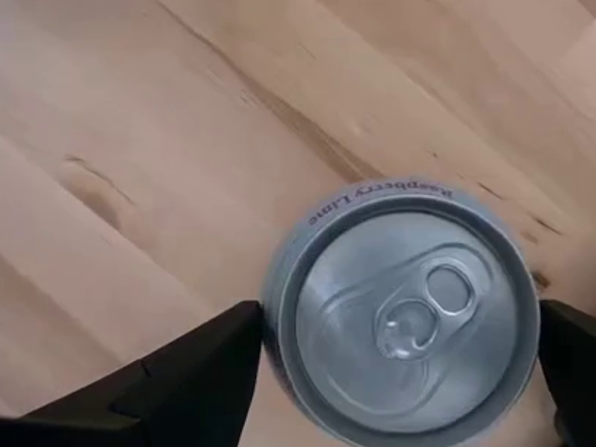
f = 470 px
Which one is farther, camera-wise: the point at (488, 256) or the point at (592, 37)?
Farther: the point at (592, 37)
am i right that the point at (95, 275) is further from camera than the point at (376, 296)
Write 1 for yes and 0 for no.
1
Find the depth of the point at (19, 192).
That's 0.223 metres.
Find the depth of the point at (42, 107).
Roughly 0.223 metres from the viewpoint.
